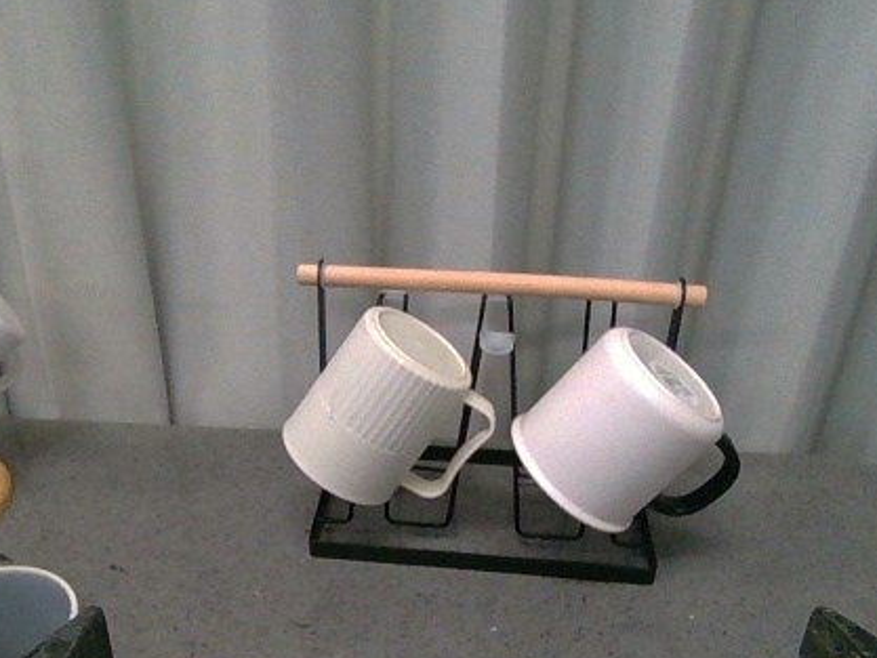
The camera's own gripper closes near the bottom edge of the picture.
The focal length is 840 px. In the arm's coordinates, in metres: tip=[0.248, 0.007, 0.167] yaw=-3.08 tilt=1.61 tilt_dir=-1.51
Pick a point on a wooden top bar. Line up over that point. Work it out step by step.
Wooden top bar: at (497, 282)
Going straight down, the gripper lands: below the picture
Offset right in the picture: about 0.067 m
Offset up in the picture: about 0.423 m
Picture right, in the arm's axes = (cos(yaw), sin(yaw)) = (cos(-3.08), sin(-3.08)) = (-0.998, -0.062)
Picture up, in the arm's axes = (-sin(yaw), cos(yaw)) = (0.062, -0.998)
Move = offset right * picture right + offset up * picture up = 0.067 * (-0.998, -0.062) + 0.423 * (0.062, -0.998) = (-0.041, -0.426) m
Goal = tip + move = (0.248, 0.007) + (-0.041, -0.426) = (0.207, -0.419) m
Distance to move = sqrt((-0.041)^2 + (-0.426)^2) = 0.428 m
Lined up already (within 0.02 m)? 0.428 >= 0.02, so no
